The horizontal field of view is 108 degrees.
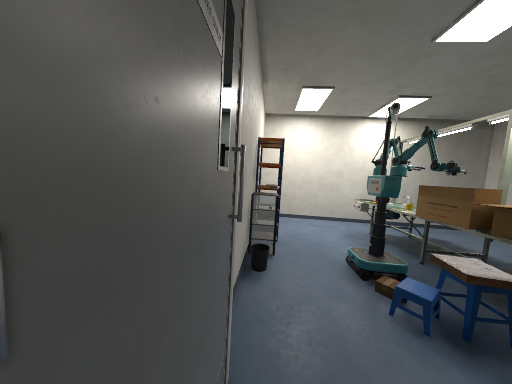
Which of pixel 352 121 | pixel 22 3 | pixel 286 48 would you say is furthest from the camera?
pixel 352 121

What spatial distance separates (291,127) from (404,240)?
12.227 ft

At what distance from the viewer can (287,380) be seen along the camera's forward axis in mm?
1057

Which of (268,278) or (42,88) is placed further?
(268,278)

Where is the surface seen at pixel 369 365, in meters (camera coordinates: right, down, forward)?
(0.711, 1.087, 1.171)

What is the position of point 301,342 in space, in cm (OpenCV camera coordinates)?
(31.8, 105.2, 130.7)

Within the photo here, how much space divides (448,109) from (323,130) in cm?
268.1

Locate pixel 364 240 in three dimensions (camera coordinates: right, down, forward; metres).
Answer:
(2.137, 0.955, 3.684)

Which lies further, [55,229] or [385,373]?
[385,373]

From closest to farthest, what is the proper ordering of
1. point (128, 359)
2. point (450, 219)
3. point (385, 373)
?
1. point (128, 359)
2. point (385, 373)
3. point (450, 219)

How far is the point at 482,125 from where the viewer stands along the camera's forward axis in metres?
4.80

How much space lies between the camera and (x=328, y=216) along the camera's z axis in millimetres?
5314

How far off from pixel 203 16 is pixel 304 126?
5153 millimetres

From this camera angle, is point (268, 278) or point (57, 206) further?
point (268, 278)

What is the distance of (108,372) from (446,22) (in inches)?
138.10

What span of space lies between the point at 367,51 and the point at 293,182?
3.26 meters

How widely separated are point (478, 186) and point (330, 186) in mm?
3788

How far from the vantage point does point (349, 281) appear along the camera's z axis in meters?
2.14

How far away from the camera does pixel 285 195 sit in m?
5.37

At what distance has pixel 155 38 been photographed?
0.893 feet

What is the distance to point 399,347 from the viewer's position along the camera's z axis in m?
1.31

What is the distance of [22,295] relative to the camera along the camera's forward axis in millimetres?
141

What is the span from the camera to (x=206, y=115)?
0.49 metres
